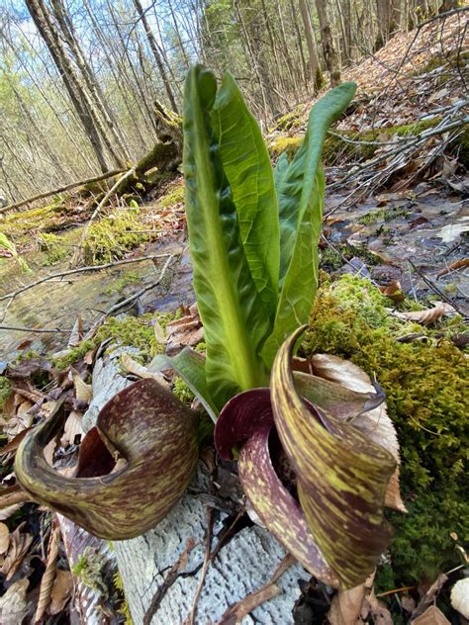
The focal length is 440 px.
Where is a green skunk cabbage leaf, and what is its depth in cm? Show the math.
Pixel: (219, 253)
Edges: (192, 69), (236, 390)
Span in pixels = √((236 − 192)² + (390 − 69)²) = 324 px
Actual span ≈ 19.8 cm
Depth = focal length × actual span ÷ span in pixels = 440 × 19.8 ÷ 324 = 26.9 cm
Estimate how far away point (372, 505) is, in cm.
17.5
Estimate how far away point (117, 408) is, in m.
0.275
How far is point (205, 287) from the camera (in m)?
0.280
